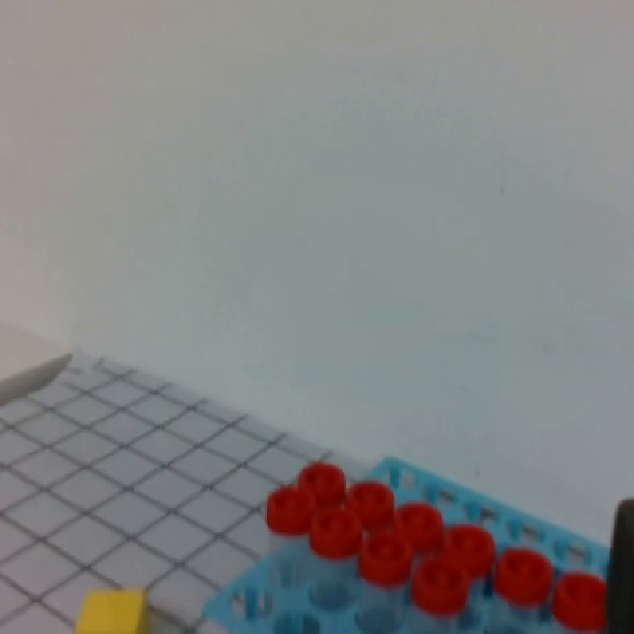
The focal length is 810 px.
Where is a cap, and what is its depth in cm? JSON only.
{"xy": [524, 573], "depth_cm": 45.9}
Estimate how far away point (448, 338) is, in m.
0.565
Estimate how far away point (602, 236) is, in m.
0.484
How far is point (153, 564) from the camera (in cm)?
54.7
